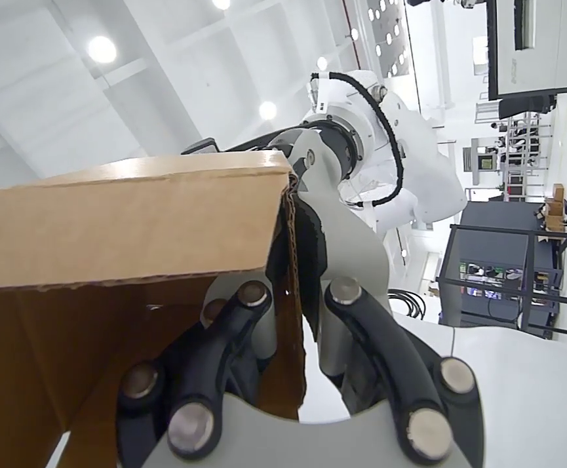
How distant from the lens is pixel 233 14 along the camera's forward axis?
474.7cm

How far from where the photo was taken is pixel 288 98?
18.469 ft

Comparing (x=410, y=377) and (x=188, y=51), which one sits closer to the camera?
(x=410, y=377)

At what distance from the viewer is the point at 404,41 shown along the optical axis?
651.1 cm

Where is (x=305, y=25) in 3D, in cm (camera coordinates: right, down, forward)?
(37.2, -391.2, 568.2)

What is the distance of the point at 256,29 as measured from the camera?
5.06 m

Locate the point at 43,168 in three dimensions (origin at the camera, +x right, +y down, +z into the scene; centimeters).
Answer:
(-281.3, -75.8, 386.2)

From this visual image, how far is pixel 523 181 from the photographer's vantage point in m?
5.57

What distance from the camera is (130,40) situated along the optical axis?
4181 millimetres

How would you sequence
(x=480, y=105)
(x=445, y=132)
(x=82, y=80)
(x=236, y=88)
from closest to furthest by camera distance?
(x=82, y=80) → (x=236, y=88) → (x=480, y=105) → (x=445, y=132)

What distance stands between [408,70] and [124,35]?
5757 mm

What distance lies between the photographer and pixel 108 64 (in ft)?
13.60

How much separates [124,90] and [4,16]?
1377 mm

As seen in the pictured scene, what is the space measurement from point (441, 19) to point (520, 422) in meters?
7.94

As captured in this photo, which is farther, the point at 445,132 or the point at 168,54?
the point at 445,132

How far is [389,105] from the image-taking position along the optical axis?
0.33 m

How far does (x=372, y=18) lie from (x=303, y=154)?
7893mm

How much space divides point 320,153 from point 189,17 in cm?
528.4

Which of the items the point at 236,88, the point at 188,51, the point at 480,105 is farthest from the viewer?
the point at 480,105

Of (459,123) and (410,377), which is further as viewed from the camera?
(459,123)

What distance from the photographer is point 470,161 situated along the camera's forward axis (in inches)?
252.53

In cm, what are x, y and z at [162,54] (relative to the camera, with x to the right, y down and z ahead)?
(-164.7, -240.0, 423.4)

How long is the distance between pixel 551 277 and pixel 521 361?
5.72m
